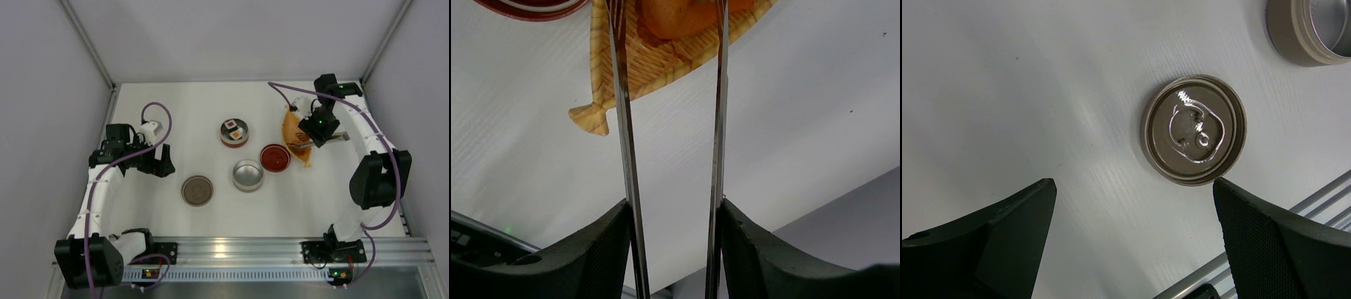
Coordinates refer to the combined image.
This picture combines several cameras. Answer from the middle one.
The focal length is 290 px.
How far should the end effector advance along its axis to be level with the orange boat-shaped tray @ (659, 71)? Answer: 10.8 cm
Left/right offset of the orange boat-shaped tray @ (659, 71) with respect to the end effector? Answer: 1.2 cm left
